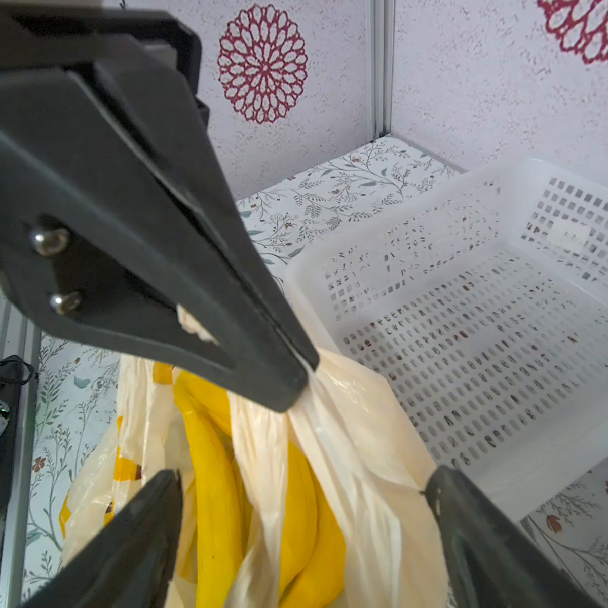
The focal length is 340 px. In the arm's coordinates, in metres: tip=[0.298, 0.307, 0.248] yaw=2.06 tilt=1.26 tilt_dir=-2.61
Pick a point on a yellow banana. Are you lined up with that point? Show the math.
Yellow banana: at (318, 583)
Spot straight below the gripper: (314, 498)
Error right in the picture ≈ -0.026 m
Error up in the picture ≈ 0.007 m, after correcting for the viewing angle (in raw pixels, the point is below the landing spot)
Picture right, in the arm's axes = (cos(yaw), sin(yaw)) = (cos(2.06), sin(2.06)) = (-0.470, 0.883)
Picture up, in the arm's axes = (-sin(yaw), cos(yaw)) = (-0.883, -0.470)
Move = error right * picture right + error up * picture up = -0.026 * (-0.470, 0.883) + 0.007 * (-0.883, -0.470) = (0.006, -0.026) m
Goal = tip + move = (0.298, 0.307) + (0.006, -0.026) = (0.304, 0.281) m
Length of the move = sqrt(0.006^2 + (-0.026)^2) = 0.027 m
Lined up (within 0.02 m)? 0.027 >= 0.02, so no
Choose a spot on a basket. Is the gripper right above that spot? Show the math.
Basket: at (541, 309)
Spot straight below the gripper: (314, 498)
Error right in the picture ≈ 0.235 m
Error up in the picture ≈ 0.240 m
Picture right, in the arm's axes = (cos(yaw), sin(yaw)) = (cos(2.06), sin(2.06)) = (-0.470, 0.883)
Picture up, in the arm's axes = (-sin(yaw), cos(yaw)) = (-0.883, -0.470)
Move = error right * picture right + error up * picture up = 0.235 * (-0.470, 0.883) + 0.240 * (-0.883, -0.470) = (-0.322, 0.095) m
Goal = tip + move = (0.298, 0.307) + (-0.322, 0.095) = (-0.024, 0.402) m
Length of the move = sqrt((-0.322)^2 + 0.095^2) = 0.336 m
Lined up (within 0.02 m)? 0.336 >= 0.02, so no
